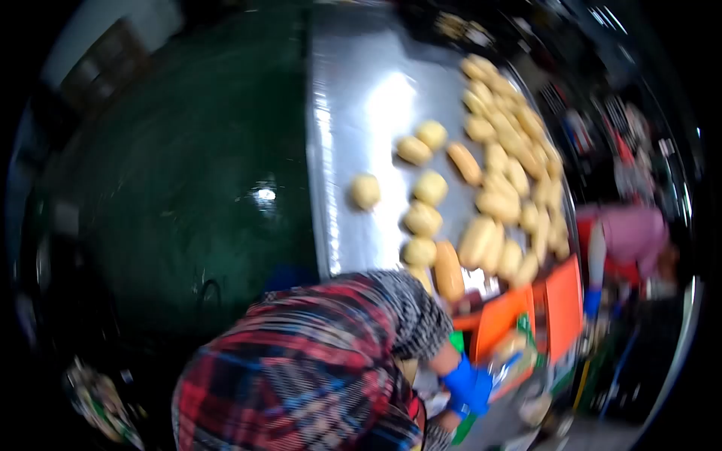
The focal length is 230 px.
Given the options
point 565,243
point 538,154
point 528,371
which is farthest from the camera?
point 538,154

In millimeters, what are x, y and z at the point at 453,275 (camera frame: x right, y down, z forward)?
(240, 131, 538)

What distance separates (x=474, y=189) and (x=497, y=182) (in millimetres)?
80

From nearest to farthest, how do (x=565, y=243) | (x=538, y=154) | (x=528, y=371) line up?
1. (x=528, y=371)
2. (x=565, y=243)
3. (x=538, y=154)

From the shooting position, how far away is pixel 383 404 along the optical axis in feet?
0.398

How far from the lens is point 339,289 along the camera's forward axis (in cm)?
23.0

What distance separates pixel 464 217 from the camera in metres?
0.623

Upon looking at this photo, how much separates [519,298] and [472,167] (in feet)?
1.341

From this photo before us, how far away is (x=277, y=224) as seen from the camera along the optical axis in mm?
1386

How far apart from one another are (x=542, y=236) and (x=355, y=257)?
26.17 inches

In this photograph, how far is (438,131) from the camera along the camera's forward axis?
622 millimetres

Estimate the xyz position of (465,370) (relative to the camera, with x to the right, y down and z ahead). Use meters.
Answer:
(0.184, 0.248, 0.304)

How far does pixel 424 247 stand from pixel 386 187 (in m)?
1.363

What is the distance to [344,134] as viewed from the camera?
65.0 centimetres

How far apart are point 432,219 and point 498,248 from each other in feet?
0.739

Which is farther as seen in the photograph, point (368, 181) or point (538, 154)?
point (538, 154)

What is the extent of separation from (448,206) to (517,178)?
0.292m

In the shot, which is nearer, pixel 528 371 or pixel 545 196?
pixel 528 371

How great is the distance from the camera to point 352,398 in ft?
0.367

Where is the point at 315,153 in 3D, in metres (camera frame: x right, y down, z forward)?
(-0.109, -0.181, 0.576)

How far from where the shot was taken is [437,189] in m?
0.582

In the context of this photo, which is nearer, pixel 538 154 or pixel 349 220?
pixel 349 220

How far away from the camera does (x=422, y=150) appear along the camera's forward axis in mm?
584
